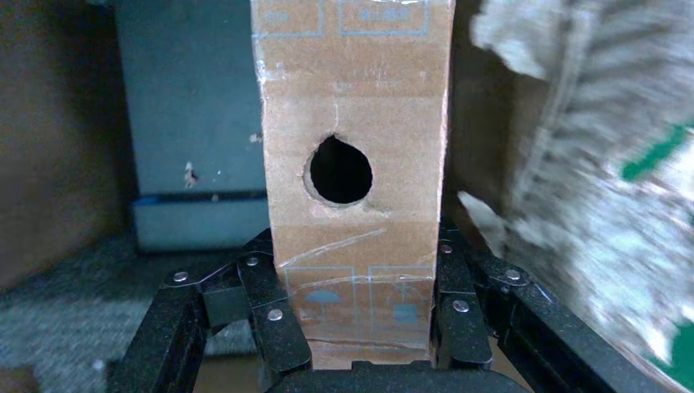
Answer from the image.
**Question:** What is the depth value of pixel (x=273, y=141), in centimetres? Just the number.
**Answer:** 9.5

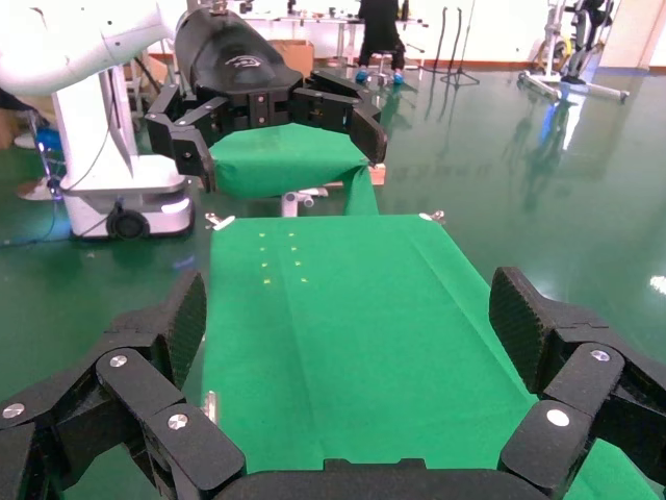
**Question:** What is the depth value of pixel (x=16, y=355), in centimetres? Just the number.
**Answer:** 142.2

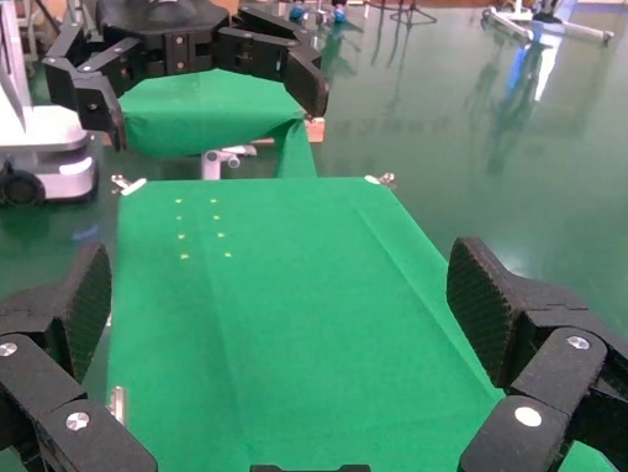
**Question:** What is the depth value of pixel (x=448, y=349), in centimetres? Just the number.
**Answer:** 77.7

